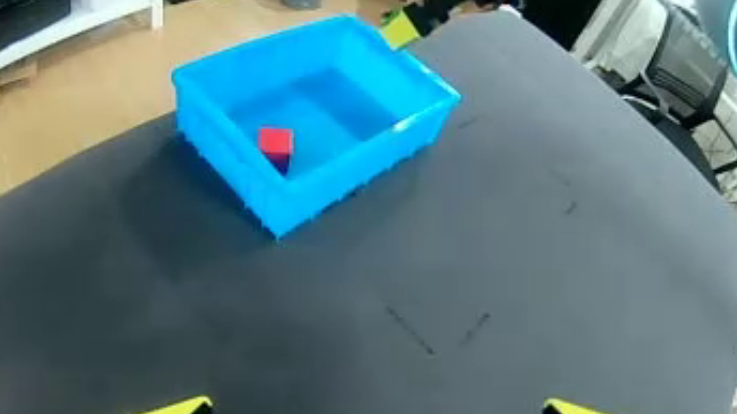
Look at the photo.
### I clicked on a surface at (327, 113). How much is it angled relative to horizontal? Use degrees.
2

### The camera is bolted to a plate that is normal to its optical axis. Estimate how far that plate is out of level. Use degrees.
41

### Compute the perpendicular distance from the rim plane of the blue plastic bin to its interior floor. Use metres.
0.068

